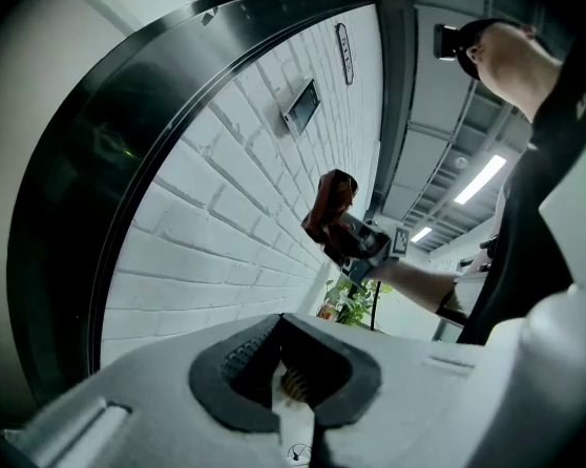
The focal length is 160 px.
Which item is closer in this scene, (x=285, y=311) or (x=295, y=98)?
(x=295, y=98)

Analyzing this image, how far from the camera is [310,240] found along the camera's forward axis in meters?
0.763

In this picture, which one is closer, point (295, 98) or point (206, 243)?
point (206, 243)

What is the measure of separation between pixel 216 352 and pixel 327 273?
160.6 centimetres

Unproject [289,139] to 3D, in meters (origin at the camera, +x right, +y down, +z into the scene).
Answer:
(-0.007, -0.230, 0.353)

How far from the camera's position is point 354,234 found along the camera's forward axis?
0.275m

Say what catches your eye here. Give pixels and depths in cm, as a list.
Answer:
- cloth [330,201]: 25.0 cm

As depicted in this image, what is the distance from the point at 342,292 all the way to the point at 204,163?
4.449 feet

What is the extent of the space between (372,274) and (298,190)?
0.318 m

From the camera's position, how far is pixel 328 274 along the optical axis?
1.665m

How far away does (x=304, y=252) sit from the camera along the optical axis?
0.740m

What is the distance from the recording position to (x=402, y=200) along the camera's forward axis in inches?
122.66

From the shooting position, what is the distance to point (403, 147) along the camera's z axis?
6.624 ft

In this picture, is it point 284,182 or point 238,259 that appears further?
point 284,182

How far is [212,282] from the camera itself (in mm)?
297

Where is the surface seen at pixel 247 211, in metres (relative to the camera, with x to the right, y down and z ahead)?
(-0.095, -0.048, 0.322)

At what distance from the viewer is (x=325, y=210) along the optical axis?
25.2 cm

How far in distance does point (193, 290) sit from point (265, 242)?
0.216m
